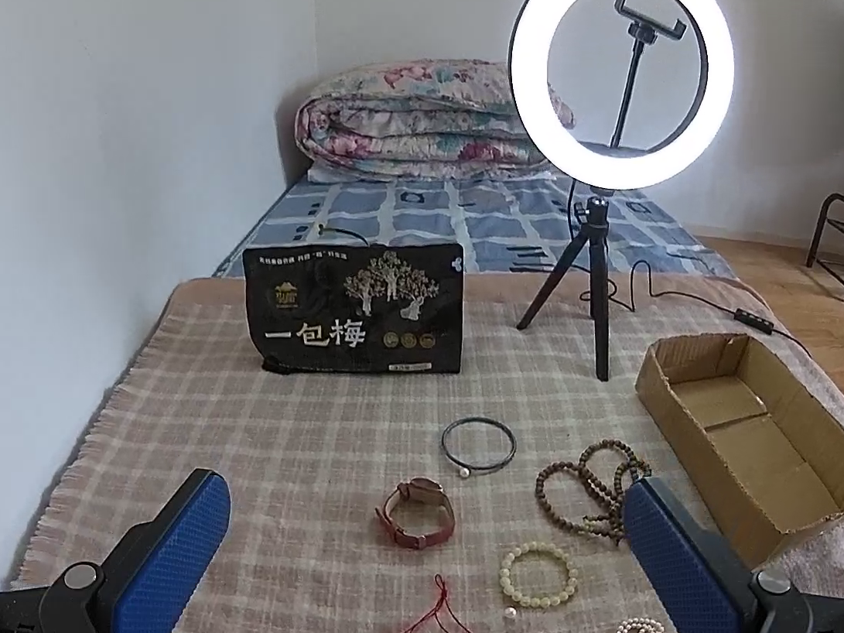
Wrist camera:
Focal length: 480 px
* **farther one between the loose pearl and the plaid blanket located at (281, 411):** the plaid blanket
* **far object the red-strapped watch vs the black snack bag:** the black snack bag
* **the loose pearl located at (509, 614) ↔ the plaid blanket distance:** 30.4 centimeters
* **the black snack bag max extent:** 23.6 centimeters
